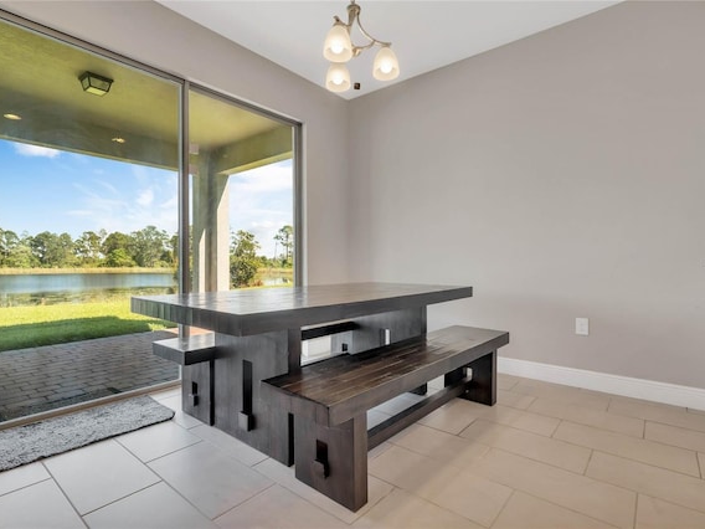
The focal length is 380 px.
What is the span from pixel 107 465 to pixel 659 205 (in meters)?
3.47

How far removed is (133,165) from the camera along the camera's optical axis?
2.63 metres

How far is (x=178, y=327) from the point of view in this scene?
2850 mm

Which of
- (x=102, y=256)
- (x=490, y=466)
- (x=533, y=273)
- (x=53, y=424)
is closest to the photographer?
(x=490, y=466)

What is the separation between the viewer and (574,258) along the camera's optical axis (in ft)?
9.14

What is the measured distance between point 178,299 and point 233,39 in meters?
2.36

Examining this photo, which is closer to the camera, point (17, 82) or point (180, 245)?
point (17, 82)

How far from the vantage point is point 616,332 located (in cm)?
262

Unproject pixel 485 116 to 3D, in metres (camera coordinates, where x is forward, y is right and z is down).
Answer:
(3.20, 1.13, -1.26)

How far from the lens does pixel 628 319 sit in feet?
8.44

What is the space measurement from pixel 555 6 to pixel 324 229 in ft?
8.50

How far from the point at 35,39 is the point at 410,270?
3.16 m

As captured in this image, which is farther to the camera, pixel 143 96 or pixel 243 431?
pixel 143 96

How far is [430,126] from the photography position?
11.6ft

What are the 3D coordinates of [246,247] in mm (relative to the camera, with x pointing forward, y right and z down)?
(3333, -947, -150)

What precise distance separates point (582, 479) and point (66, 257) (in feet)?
9.83

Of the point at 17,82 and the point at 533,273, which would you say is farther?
the point at 533,273

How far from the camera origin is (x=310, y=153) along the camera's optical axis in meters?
3.81

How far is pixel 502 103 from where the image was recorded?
3.11 meters

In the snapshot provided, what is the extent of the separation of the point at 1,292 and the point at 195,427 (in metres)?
1.31

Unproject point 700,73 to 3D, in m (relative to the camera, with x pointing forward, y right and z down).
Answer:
(2.34, 2.16, -1.18)

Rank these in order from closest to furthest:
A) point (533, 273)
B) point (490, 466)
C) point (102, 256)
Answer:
1. point (490, 466)
2. point (102, 256)
3. point (533, 273)

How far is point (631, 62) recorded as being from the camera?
8.41 feet
